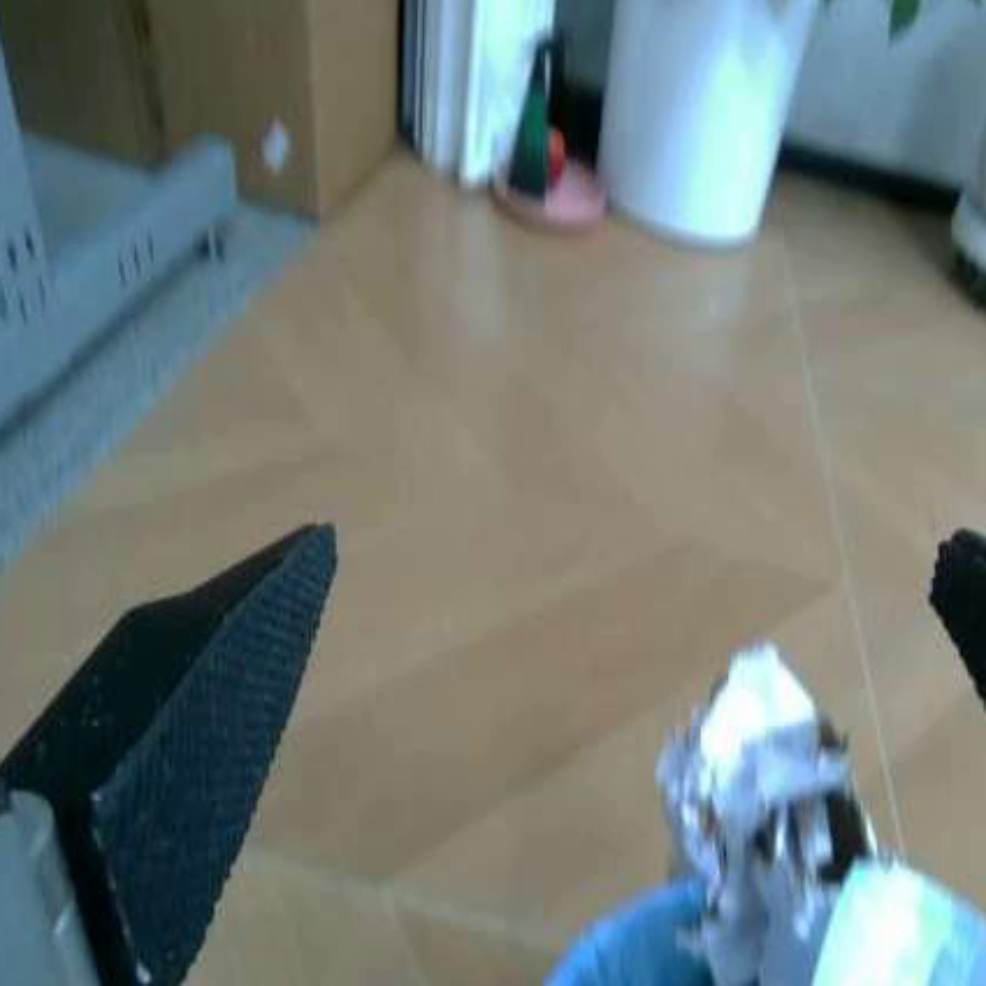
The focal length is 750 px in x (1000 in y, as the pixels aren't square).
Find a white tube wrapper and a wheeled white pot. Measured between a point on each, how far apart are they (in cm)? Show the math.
White tube wrapper: at (861, 952), depth ~ 24.7 cm
Wheeled white pot: at (706, 54), depth ~ 128.2 cm
Gap across the image ~ 74.1 cm
Depth gap = 128.2 - 24.7 = 103.5 cm
Straight-line distance = sqrt(gap across the image**2 + depth gap**2) = sqrt(74.1**2 + 103.5**2) = 127.3 cm
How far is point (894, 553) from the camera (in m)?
0.904
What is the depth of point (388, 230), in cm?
123.5
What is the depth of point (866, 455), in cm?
103.9
